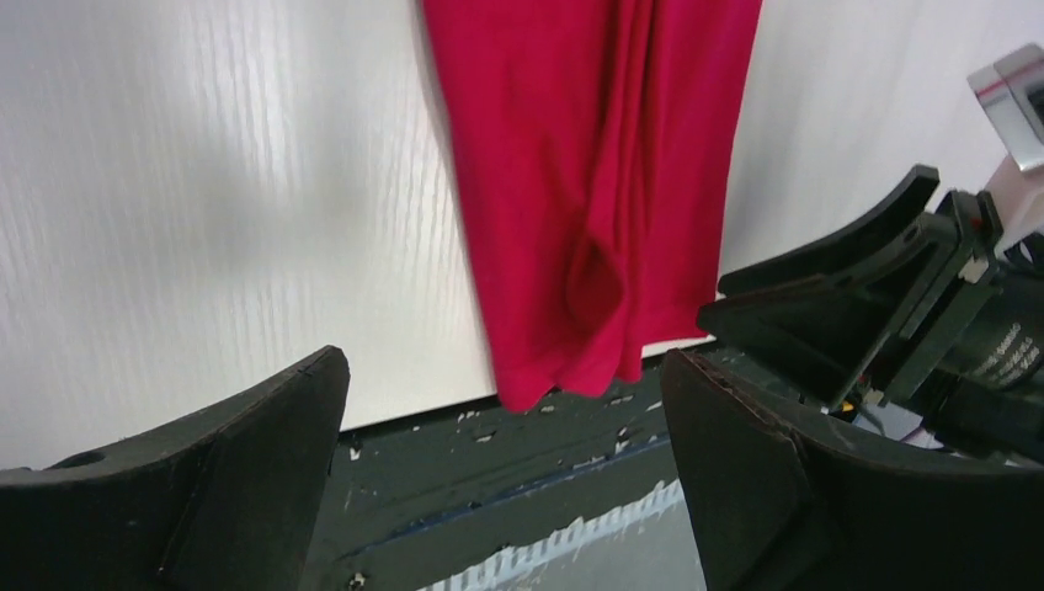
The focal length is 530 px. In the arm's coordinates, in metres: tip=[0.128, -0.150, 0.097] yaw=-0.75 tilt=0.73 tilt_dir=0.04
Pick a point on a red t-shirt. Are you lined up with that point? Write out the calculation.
Red t-shirt: pixel (592, 85)
Spot straight below the gripper: (396, 273)
Error right in the picture ≈ 0.090 m
Error up in the picture ≈ 0.073 m
Picture right, in the arm's axes = (cos(yaw), sin(yaw)) = (cos(-0.75), sin(-0.75)) = (0.732, -0.682)
Picture up, in the arm's axes = (-sin(yaw), cos(yaw)) = (0.682, 0.732)
Move = error right × picture right + error up × picture up = 0.090 × (0.732, -0.682) + 0.073 × (0.682, 0.732) = (0.116, -0.008) m
Goal = tip + move = (0.128, -0.150) + (0.116, -0.008) = (0.244, -0.158) m
Distance to move = √(0.116² + (-0.008)²) = 0.116 m
Lined up (within 0.02 m)? 0.116 ≥ 0.02, so no
